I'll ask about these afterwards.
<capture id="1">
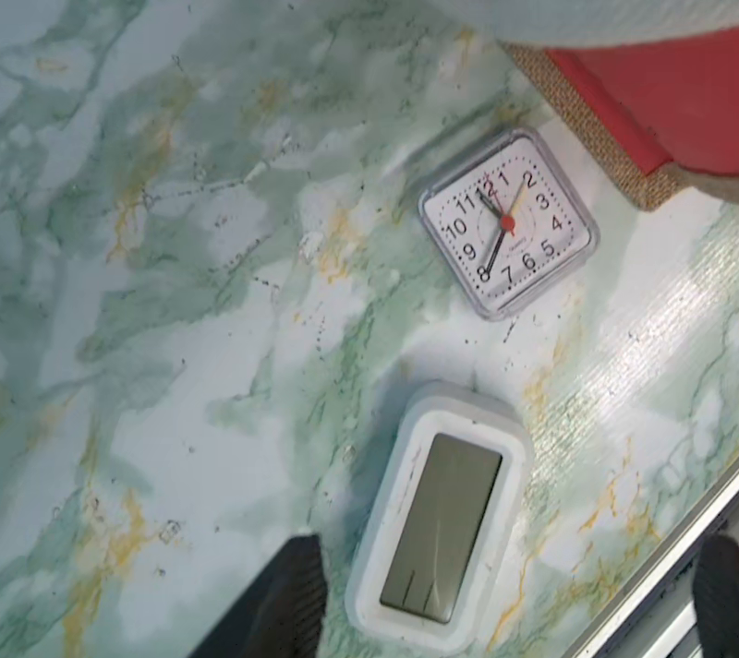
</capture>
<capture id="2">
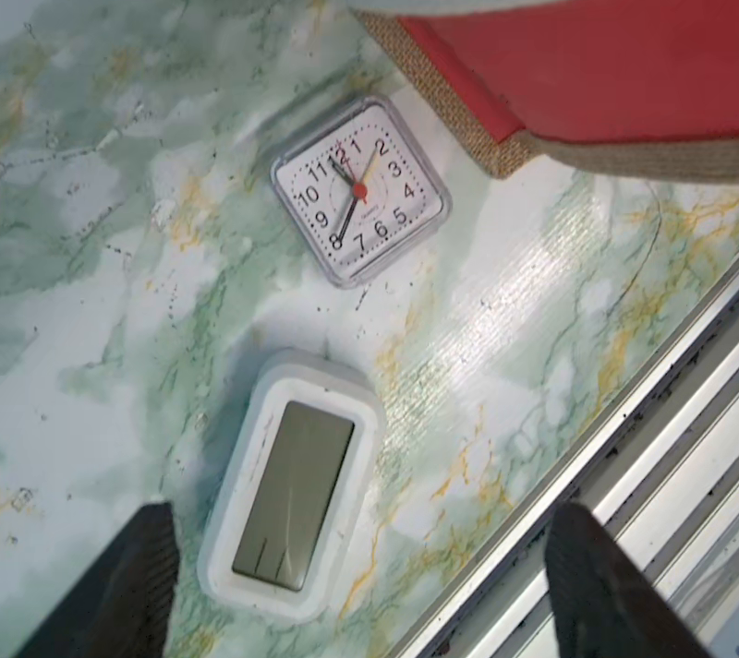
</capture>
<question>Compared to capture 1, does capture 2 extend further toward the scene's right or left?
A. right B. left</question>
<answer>A.</answer>
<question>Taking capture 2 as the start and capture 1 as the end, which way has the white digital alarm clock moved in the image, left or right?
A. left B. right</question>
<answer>B.</answer>
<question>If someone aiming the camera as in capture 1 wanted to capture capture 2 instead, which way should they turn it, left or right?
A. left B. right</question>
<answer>B.</answer>
